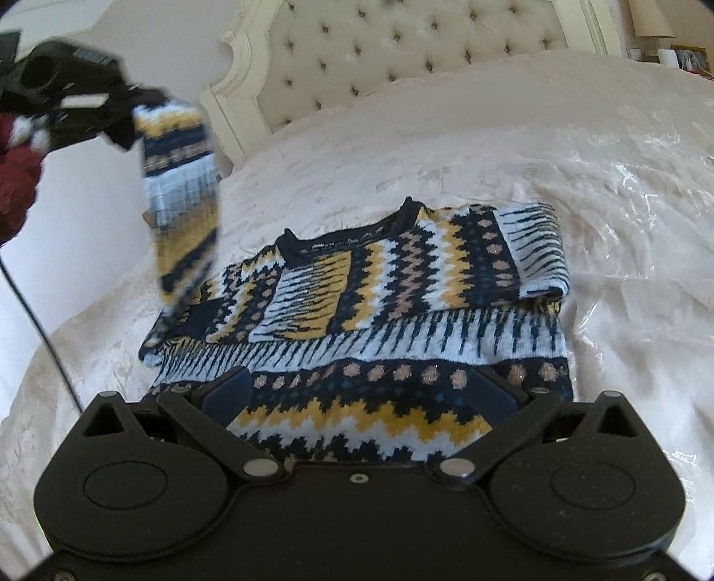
Could you tell me how far apart the point at x=281, y=84 and the point at x=84, y=344 really are? [inches] Round it. -> 40 in
Looking at this photo, what's the depth of the point at x=281, y=84? [inches] Round it. -> 39 in
the depth at the point at x=84, y=344? [inches] Round it. -> 19 in
